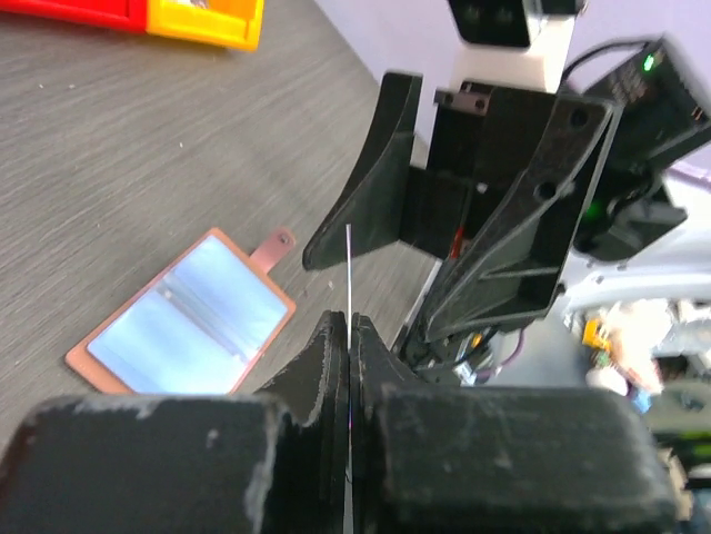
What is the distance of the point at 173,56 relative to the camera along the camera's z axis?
0.43 m

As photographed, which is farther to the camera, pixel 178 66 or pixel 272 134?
pixel 272 134

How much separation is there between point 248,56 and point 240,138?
0.12 metres

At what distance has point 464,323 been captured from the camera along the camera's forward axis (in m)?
0.19

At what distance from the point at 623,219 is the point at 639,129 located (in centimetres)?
6.8

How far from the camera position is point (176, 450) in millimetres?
31

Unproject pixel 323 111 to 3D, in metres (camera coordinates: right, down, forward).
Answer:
(-0.041, -0.199, 0.549)

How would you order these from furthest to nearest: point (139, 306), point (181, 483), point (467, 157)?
point (139, 306), point (467, 157), point (181, 483)

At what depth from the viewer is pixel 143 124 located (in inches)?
14.81

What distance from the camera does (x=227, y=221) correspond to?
39.5 cm

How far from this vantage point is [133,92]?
381 millimetres

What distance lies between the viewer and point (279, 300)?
1.292 ft

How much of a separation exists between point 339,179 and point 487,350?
29.6cm

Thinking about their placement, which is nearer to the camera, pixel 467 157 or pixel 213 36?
pixel 467 157

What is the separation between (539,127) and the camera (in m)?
0.20

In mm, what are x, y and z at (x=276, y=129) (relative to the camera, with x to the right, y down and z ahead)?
(-89, -154, 481)

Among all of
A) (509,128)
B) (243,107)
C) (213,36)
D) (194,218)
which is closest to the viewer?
(509,128)

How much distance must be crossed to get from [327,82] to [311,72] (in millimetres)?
26

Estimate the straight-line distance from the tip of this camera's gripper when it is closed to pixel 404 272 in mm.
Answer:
393

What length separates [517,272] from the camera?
19.9cm

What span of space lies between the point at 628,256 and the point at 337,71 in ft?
1.49

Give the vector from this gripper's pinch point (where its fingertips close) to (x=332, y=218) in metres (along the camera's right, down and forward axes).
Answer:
(-0.009, -0.044, 0.076)

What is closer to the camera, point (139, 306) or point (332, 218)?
point (332, 218)

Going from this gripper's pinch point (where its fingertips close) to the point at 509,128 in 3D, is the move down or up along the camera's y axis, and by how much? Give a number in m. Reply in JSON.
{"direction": "up", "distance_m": 0.087}

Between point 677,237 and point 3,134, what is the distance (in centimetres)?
51.3

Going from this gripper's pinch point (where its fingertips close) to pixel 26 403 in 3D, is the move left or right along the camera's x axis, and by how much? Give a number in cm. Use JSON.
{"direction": "left", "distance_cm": 19.3}

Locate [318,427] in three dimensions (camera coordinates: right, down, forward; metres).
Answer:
(-0.004, 0.016, 0.044)
